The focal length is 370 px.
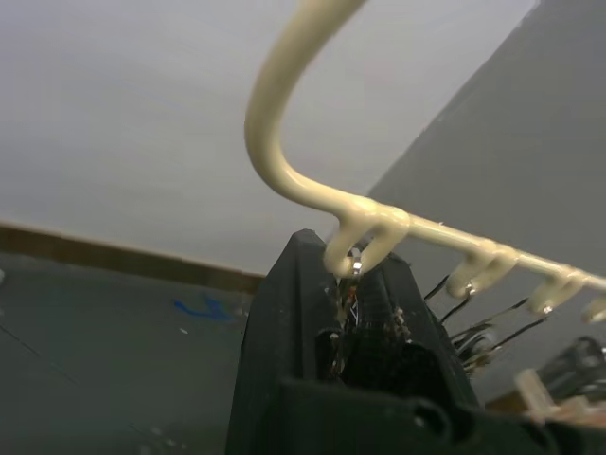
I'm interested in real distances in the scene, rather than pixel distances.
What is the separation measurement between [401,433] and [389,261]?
0.038 m

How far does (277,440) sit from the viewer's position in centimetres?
4.6

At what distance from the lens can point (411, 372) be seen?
0.063 meters

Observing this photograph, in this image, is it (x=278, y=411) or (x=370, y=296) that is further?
(x=370, y=296)

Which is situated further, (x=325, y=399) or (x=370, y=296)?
(x=370, y=296)

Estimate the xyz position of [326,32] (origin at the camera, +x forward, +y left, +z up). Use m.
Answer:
(0.061, -0.004, 0.032)

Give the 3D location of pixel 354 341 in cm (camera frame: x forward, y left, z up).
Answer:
(7.2, -1.0, -2.2)

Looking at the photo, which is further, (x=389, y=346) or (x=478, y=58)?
(x=478, y=58)

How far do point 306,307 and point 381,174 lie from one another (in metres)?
0.977

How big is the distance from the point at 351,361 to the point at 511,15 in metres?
1.001

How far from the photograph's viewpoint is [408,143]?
96.3cm

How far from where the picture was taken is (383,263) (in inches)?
3.03

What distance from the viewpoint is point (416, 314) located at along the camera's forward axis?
0.067 m

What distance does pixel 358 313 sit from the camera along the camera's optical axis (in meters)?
0.074

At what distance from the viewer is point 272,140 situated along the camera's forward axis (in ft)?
0.222

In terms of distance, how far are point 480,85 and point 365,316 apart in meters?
0.936

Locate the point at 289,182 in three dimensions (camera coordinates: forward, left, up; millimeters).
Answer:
(69, 2, 8)

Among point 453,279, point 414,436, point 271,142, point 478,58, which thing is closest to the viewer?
point 414,436

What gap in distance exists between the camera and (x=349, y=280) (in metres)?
0.077

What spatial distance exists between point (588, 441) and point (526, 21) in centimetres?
95.3

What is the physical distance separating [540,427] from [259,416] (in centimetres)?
4.1

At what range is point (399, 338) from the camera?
0.063m

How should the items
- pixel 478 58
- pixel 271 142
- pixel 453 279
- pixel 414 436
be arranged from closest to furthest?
1. pixel 414 436
2. pixel 271 142
3. pixel 453 279
4. pixel 478 58
